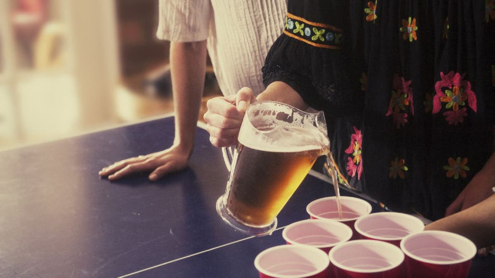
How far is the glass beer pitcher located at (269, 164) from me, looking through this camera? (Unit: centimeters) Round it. 130
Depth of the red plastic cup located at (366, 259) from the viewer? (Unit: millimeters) 1239
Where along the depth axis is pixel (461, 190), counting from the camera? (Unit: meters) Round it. 1.61
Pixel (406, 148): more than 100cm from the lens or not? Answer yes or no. yes
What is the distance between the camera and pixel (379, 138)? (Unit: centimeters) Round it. 170
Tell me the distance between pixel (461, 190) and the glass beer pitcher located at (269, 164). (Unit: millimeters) 470
